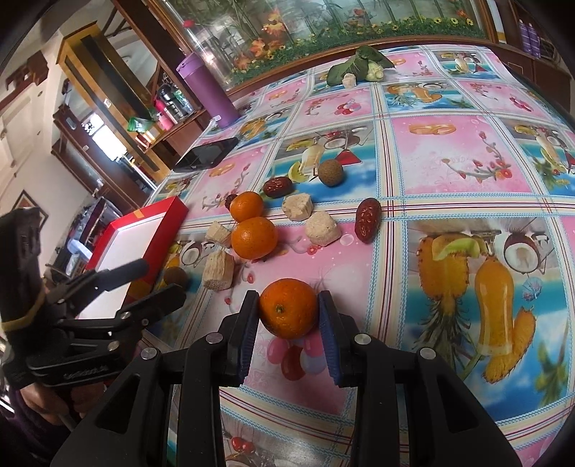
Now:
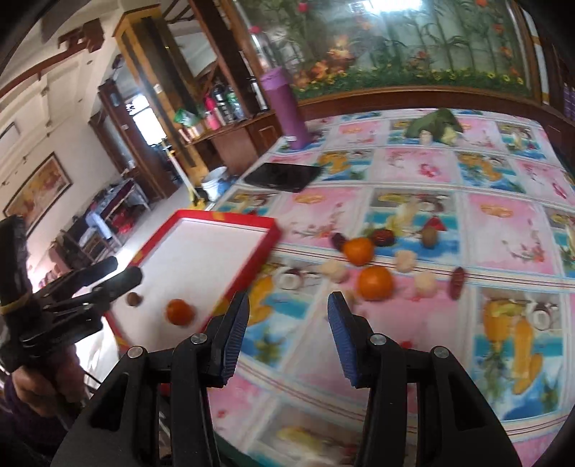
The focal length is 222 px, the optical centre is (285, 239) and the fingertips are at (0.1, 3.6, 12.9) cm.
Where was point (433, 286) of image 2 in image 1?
[330, 229]
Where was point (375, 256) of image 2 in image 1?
[270, 210]
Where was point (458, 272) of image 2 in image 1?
[368, 206]
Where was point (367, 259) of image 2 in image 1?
[254, 214]
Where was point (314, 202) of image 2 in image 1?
[224, 172]
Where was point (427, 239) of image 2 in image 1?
[325, 175]
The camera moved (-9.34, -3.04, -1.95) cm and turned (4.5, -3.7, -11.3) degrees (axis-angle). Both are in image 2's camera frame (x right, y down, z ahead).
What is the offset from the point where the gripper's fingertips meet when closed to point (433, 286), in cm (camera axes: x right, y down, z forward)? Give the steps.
Same point in image 1: (330, 229)
Lens distortion: too large to triangulate
Estimated depth ≈ 16.0 cm
Right of the camera ≈ 13.0 cm
Down from the camera ≈ 4.1 cm
From the fingertips = (right, down, depth) - fingertips = (13.0, 4.1, 16.0) - (0.1, 3.6, 12.9) = (12.9, 0.5, 3.1) cm
Between the fingers? no
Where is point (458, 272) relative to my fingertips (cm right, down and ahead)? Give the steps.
Same point in image 1: (368, 206)
Lens distortion: too large to triangulate
Estimated depth ≈ 15.5 cm
Right of the camera ≈ 15.8 cm
Down from the camera ≈ 3.0 cm
From the fingertips = (right, down, depth) - fingertips = (15.8, 3.0, 15.5) - (0.1, 3.6, 12.9) = (15.7, -0.6, 2.6) cm
Between the fingers? no
